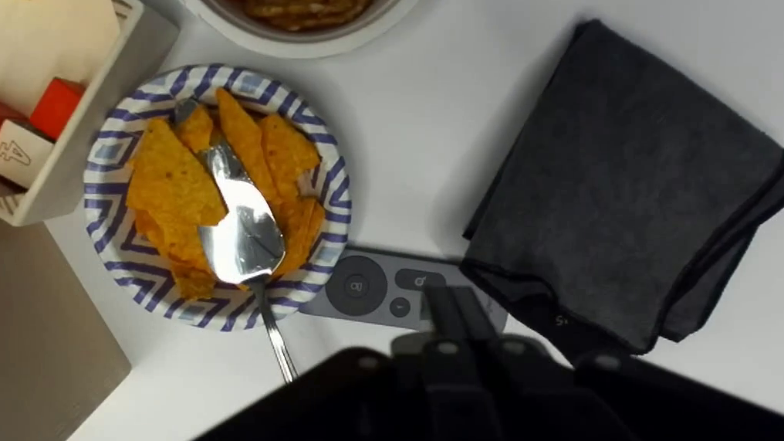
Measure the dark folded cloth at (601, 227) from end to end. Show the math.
Actual size ≈ 17.0 cm
Opposite edges: (529, 327), (703, 89)
Size in pixels = √((703 - 529)² + (327 - 89)²) = 295 px
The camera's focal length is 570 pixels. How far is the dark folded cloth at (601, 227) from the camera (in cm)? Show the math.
Depth = focal length · actual size / size in pixels = 570 · 17.0 / 295 = 32.8 cm
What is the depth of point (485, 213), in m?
0.315
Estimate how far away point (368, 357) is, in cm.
12.0
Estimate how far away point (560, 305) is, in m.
0.348
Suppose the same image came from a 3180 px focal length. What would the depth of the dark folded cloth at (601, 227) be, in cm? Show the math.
Depth = focal length · actual size / size in pixels = 3180 · 17.0 / 295 = 183.3 cm
